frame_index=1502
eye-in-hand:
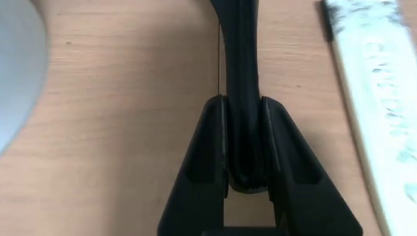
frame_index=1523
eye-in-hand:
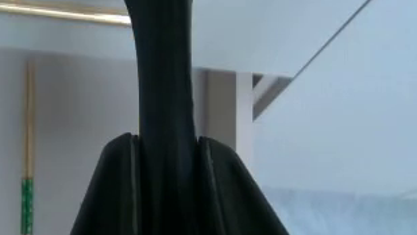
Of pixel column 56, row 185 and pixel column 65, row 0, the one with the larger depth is pixel column 56, row 185.
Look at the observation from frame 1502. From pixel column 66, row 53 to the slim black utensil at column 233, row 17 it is twelve centimetres.
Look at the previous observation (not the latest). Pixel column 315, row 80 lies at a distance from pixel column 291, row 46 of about three centimetres.
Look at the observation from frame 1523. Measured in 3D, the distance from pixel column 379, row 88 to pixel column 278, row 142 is twenty centimetres.
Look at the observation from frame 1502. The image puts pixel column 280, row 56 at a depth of eighteen centimetres.
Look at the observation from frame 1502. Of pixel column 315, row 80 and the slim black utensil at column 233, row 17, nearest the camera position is the slim black utensil at column 233, row 17.
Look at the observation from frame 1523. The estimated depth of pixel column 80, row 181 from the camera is fifty-four centimetres.
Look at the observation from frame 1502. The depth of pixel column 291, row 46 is eighteen centimetres.
